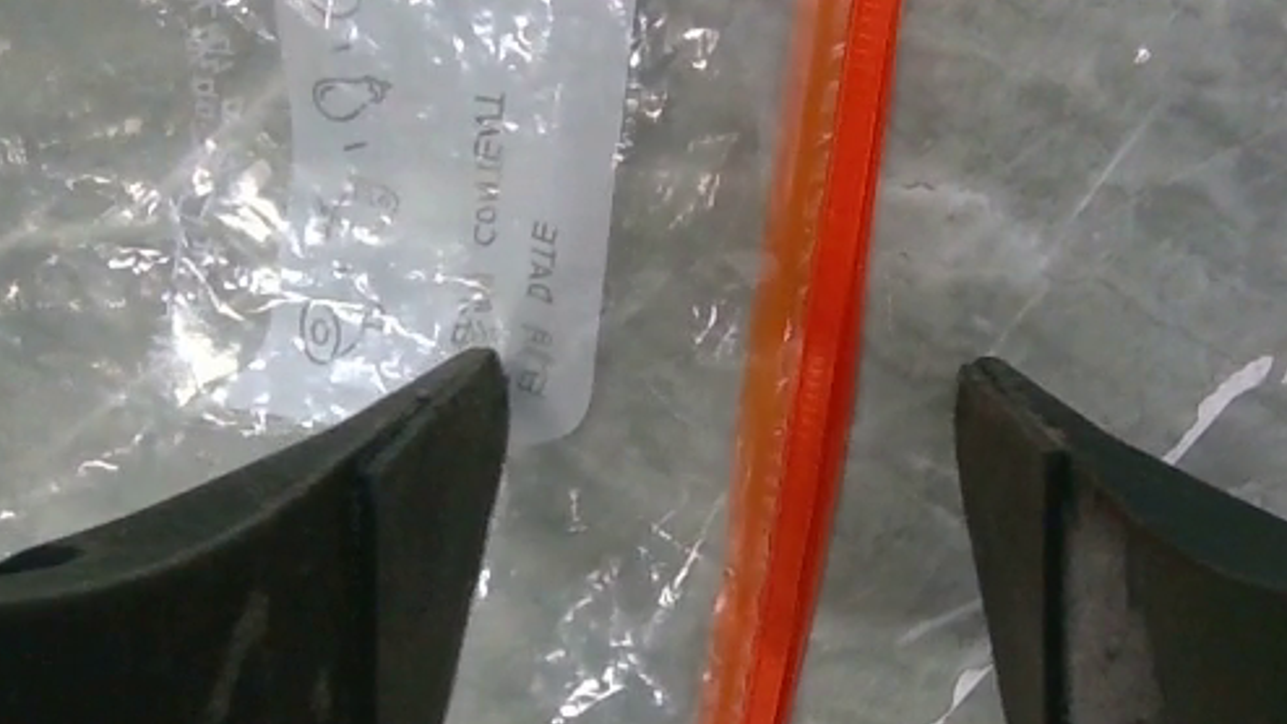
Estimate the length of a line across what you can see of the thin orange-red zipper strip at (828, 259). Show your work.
Real span ~ 1.4 cm
Opposite edges: (767, 251), (865, 265)
Span in pixels = sqrt((865 - 767)**2 + (265 - 251)**2) = 99 px
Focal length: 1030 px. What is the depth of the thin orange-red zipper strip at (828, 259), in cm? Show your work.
Depth = focal length * real span / span in pixels = 1030 * 1.4 / 99 = 14.6 cm
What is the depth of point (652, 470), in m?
0.158
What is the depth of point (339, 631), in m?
0.089
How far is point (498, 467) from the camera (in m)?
0.144
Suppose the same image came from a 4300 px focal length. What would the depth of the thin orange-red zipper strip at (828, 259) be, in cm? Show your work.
Depth = focal length * real span / span in pixels = 4300 * 1.4 / 99 = 60.8 cm
